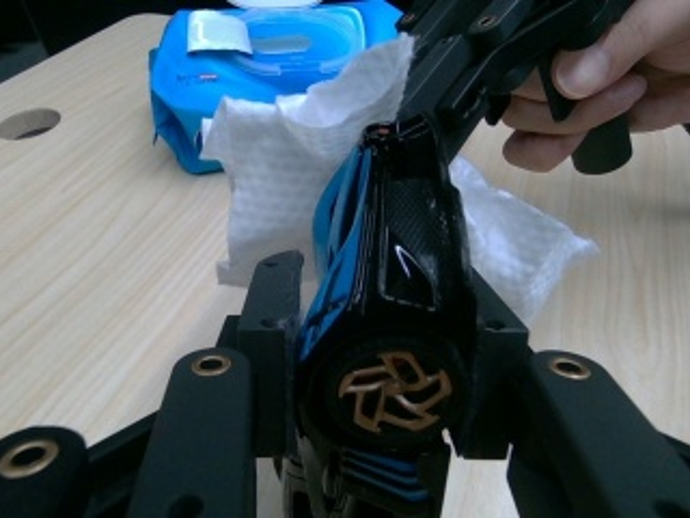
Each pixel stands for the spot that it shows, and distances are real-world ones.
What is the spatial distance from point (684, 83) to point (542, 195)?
119 millimetres

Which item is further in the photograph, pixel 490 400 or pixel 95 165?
pixel 95 165

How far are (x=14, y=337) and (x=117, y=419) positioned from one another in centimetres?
7.9

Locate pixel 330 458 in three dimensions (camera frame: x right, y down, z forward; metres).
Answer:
(-0.003, 0.035, 0.081)

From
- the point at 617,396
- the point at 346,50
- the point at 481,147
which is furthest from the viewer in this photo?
the point at 481,147

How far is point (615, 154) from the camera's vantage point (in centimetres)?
21.6

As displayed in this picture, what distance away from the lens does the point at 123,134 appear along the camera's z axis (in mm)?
356

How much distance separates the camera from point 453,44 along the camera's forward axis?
131mm

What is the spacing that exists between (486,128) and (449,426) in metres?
0.331

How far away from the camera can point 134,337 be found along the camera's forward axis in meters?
0.227

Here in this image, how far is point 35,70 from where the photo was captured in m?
0.438

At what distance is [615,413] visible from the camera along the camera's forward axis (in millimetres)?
63

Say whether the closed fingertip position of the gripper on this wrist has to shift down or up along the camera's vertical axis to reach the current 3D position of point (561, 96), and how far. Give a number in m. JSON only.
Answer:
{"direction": "up", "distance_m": 0.061}

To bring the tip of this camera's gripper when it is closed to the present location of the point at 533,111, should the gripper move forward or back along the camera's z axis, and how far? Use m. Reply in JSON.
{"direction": "forward", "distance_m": 0.072}

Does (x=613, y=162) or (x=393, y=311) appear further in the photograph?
(x=613, y=162)

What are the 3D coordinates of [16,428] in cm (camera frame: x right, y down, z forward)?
(-14.2, 7.3, 19.3)

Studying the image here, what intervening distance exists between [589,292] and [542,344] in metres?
0.048

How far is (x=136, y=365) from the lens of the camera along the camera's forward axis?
216 mm

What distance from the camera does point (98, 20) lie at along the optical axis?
1087 mm

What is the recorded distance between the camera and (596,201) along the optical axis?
1.008 feet

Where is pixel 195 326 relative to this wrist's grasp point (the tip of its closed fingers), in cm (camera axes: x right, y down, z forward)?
(-7.9, 2.7, 11.8)

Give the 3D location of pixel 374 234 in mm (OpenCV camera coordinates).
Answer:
(5, -4, 81)

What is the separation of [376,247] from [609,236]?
255 millimetres

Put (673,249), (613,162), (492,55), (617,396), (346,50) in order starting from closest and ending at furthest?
(617,396)
(492,55)
(613,162)
(673,249)
(346,50)

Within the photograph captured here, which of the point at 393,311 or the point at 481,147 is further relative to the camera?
the point at 481,147

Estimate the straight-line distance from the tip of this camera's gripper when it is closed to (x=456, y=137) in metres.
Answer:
0.053

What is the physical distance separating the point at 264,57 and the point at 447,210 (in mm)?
274
